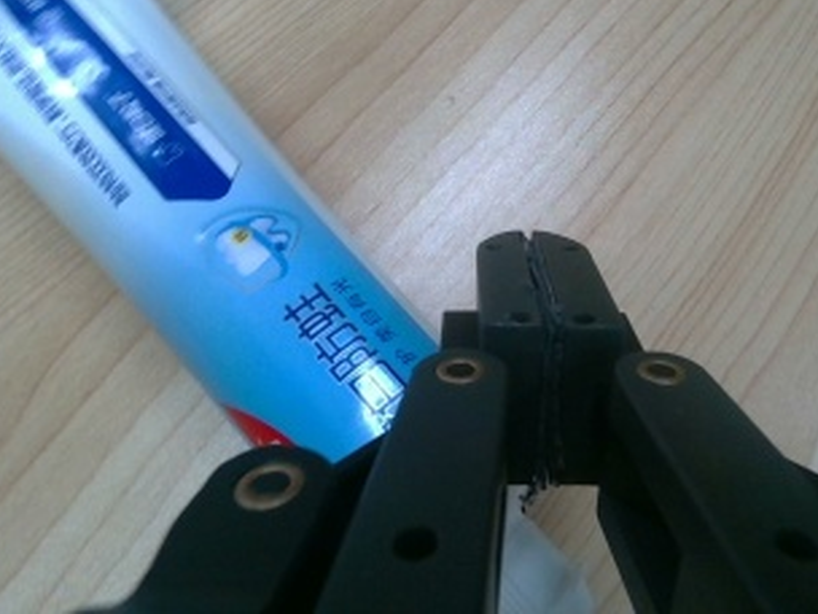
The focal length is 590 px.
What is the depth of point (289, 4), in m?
0.15
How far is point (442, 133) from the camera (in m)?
0.14
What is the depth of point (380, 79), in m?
0.15
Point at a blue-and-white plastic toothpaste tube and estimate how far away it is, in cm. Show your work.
Pixel: (173, 222)
Edge pixels: (94, 254), (246, 118)
Apparent span = √((246 - 94)² + (254 - 118)²) = 204 px
True span ≈ 3.8 cm
Depth = focal length · true span / apparent span = 590 · 3.8 / 204 = 11.0 cm
